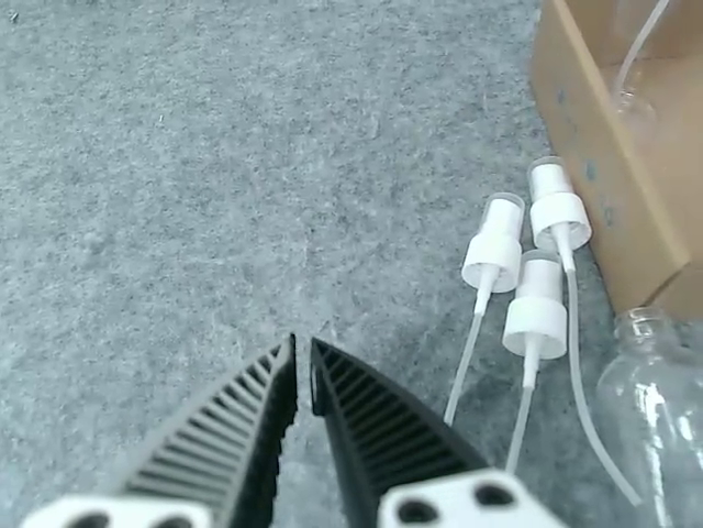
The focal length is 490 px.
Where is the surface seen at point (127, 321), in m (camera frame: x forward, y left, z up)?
(0.210, 0.094, -0.022)

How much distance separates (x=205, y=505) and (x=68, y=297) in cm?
17.7

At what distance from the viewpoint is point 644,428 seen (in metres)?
0.169

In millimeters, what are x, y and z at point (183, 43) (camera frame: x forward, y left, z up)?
(281, 94, 127)

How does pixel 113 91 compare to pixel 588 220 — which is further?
pixel 113 91

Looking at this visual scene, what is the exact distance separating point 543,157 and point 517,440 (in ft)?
0.399

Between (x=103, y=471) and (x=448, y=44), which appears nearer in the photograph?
(x=103, y=471)

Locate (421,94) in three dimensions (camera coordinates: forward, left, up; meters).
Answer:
(0.244, -0.035, 0.086)

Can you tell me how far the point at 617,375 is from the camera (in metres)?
0.174

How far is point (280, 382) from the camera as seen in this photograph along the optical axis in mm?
112

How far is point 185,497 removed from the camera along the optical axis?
7.7 cm

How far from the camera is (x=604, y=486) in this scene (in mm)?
165

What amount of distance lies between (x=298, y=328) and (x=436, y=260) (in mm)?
63

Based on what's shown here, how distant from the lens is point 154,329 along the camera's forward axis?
0.207 metres

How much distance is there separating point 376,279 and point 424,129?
8.1 cm

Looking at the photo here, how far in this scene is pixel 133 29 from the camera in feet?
0.961

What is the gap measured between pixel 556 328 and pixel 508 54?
0.494ft

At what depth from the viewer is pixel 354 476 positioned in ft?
0.281

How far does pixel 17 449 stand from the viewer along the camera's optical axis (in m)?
0.195

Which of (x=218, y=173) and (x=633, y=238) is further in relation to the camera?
(x=218, y=173)

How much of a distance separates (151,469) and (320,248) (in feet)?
0.453
